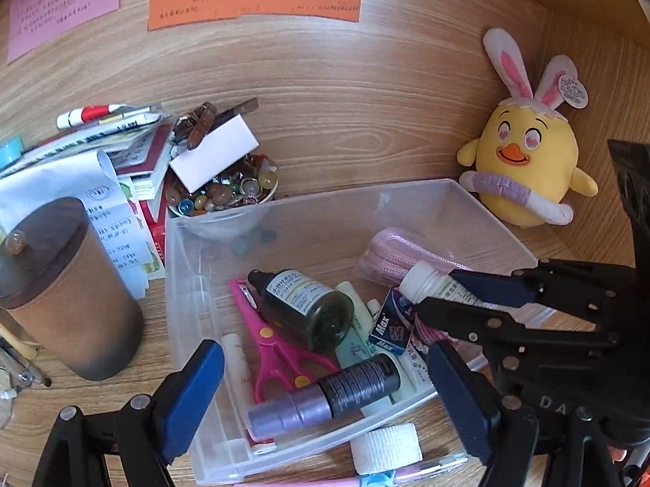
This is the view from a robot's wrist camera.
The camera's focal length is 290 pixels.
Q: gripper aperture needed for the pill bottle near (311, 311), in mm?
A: 36 mm.
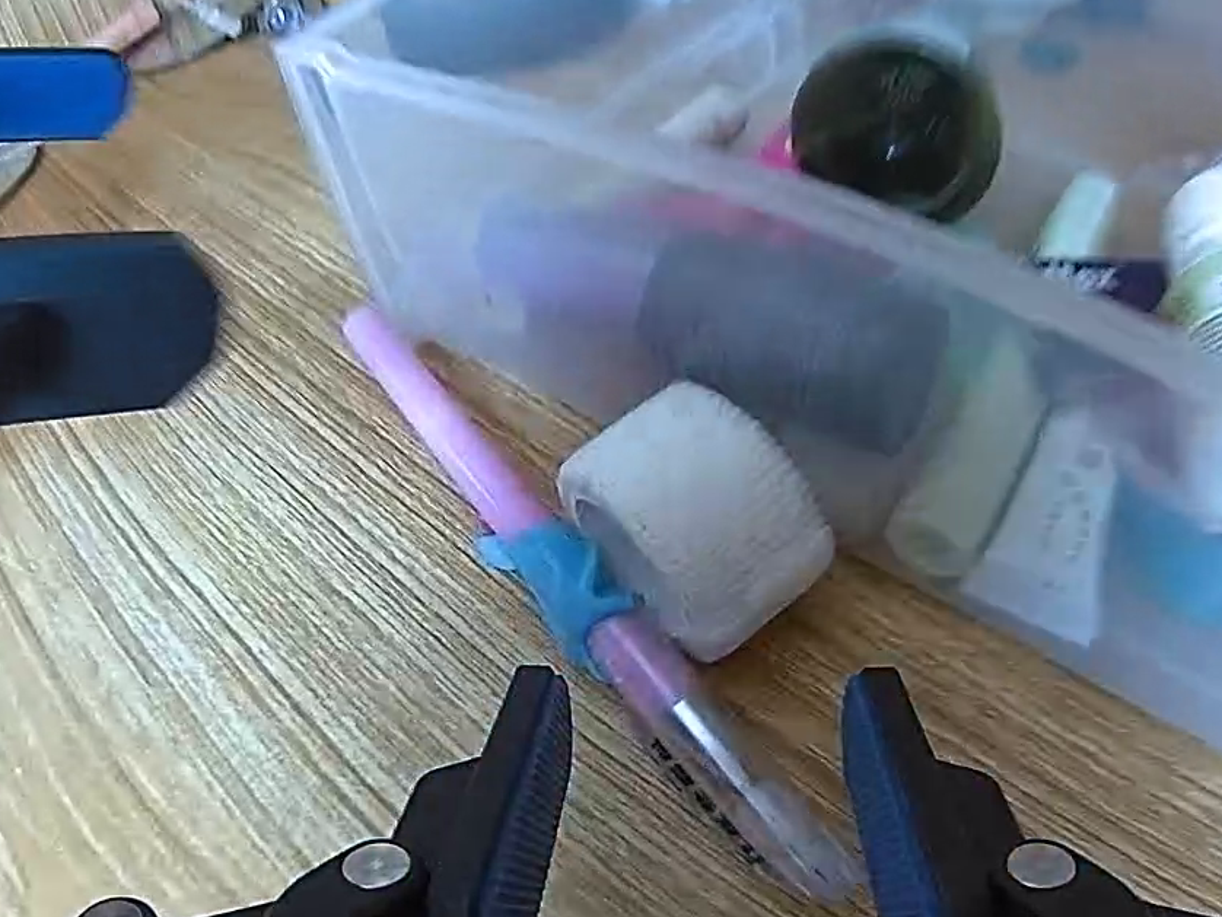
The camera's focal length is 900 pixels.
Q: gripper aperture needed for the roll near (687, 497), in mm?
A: 30 mm.
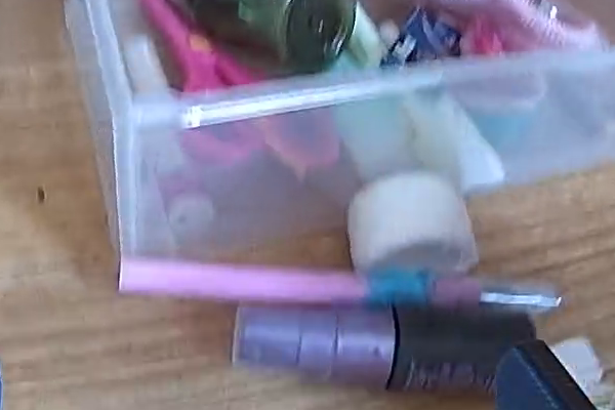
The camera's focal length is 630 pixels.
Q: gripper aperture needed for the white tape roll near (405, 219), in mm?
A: 38 mm.
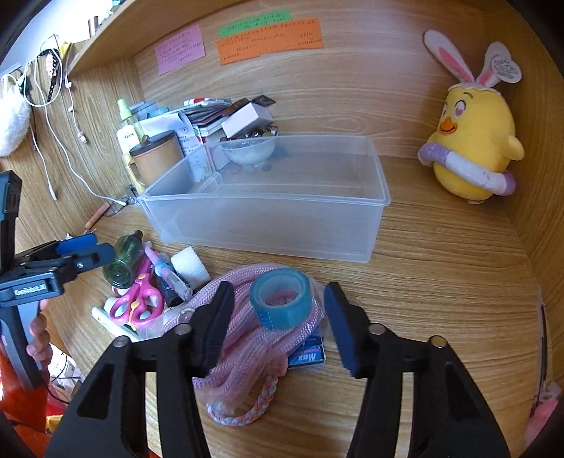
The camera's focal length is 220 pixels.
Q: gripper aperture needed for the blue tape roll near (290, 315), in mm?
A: 36 mm.
